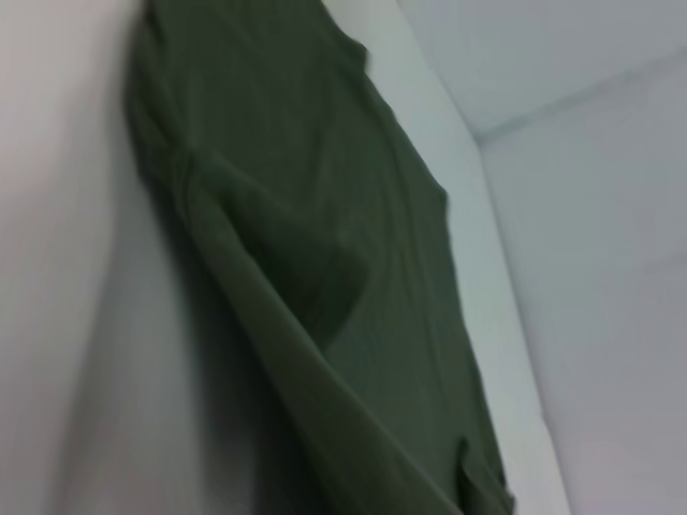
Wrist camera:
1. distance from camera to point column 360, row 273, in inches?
Approximately 19.4 in.
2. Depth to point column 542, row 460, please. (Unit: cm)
83.6 cm or so.
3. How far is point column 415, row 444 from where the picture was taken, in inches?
Maybe 18.8 in.
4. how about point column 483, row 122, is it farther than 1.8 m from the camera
no
